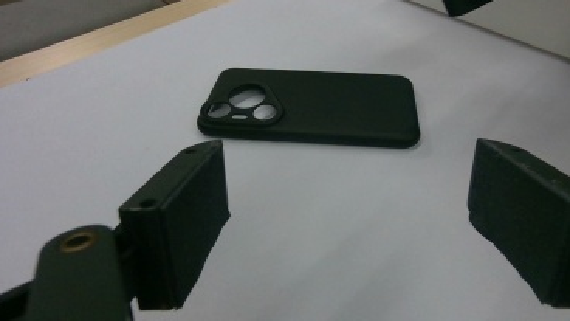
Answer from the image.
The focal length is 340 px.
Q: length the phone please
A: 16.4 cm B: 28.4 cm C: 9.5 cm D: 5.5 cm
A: A
